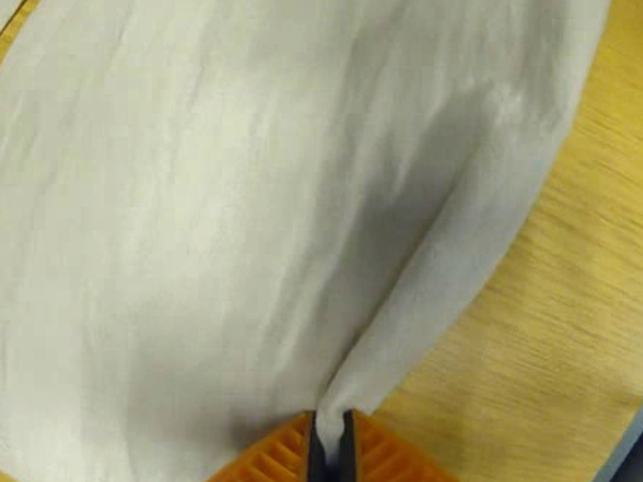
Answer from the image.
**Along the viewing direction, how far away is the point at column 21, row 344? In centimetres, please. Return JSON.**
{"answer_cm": 15.1}

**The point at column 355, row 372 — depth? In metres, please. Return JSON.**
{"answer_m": 0.139}

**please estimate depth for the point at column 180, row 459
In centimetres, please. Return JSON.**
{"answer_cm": 14.2}

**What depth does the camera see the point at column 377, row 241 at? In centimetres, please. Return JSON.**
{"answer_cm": 14.3}

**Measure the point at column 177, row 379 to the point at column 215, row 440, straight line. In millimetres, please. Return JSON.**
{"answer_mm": 27}

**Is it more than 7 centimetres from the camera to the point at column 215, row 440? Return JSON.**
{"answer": true}

